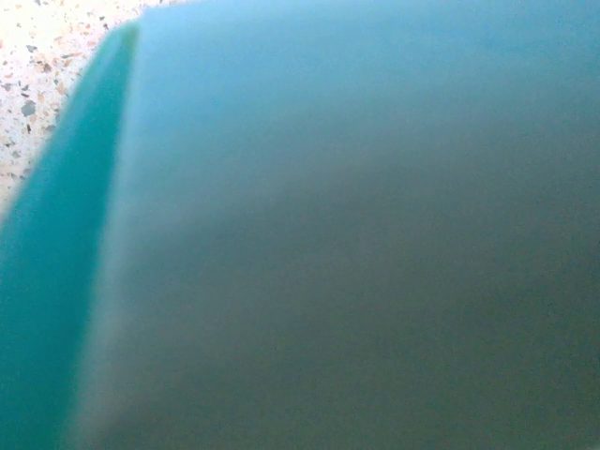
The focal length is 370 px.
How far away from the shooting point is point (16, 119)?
0.113 meters

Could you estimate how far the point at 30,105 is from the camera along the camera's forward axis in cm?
11.4

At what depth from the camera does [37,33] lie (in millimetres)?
117

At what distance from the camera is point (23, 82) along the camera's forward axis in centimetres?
11.5

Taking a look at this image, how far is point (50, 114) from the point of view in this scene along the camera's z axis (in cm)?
11.4

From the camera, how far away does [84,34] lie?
118 millimetres

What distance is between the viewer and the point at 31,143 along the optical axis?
11.2 centimetres
